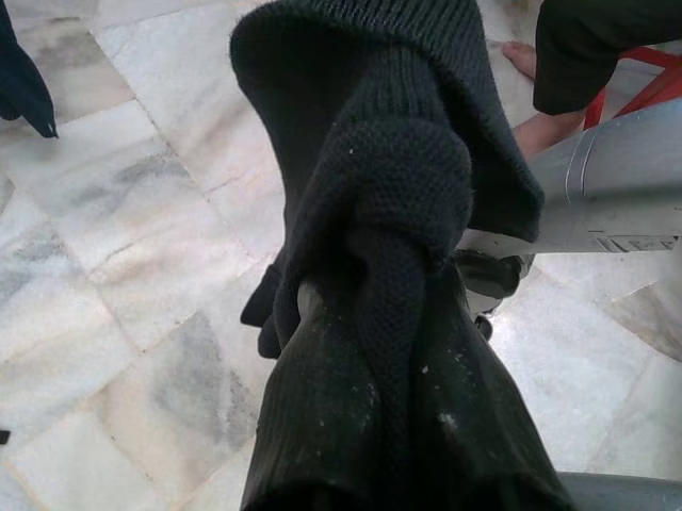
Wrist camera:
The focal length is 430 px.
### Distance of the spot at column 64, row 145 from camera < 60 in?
yes

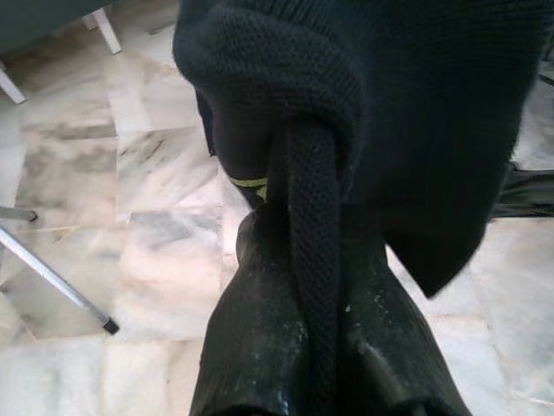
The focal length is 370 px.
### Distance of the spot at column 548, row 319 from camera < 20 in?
no

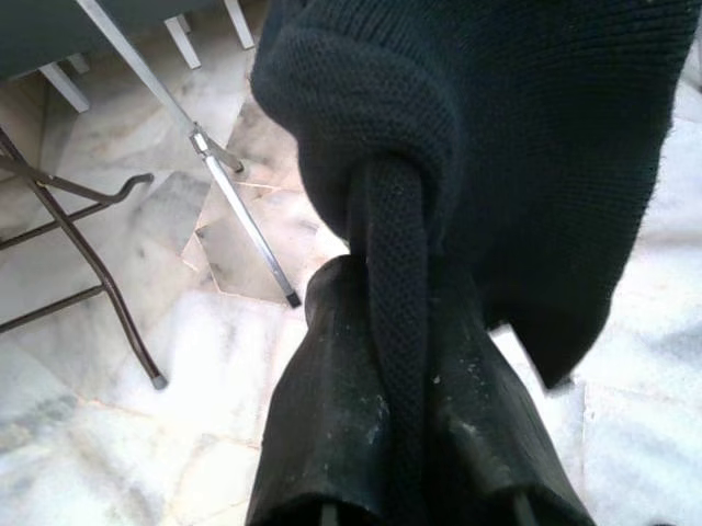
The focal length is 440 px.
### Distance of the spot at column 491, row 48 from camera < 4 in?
yes

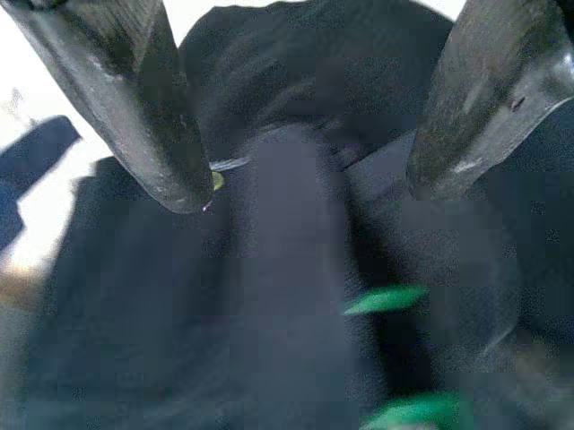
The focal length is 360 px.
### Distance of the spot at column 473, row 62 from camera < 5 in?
yes

